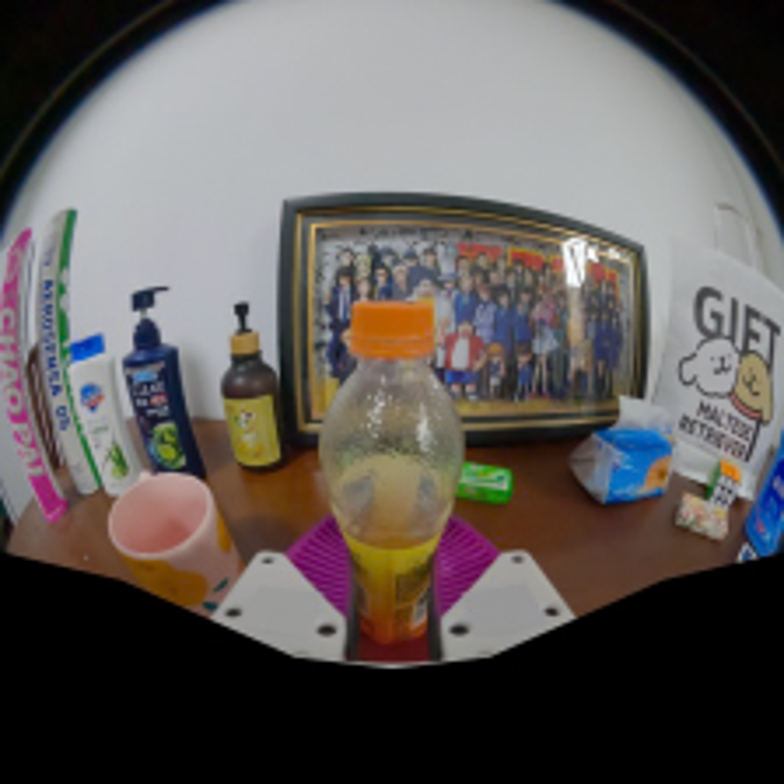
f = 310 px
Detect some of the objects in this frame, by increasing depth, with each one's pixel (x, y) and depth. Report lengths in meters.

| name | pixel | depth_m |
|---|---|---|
| pink mug | [169, 533] | 0.176 |
| dark blue pump bottle | [152, 372] | 0.251 |
| green packet | [488, 484] | 0.309 |
| brown pump bottle | [250, 390] | 0.317 |
| framed group photo | [540, 320] | 0.403 |

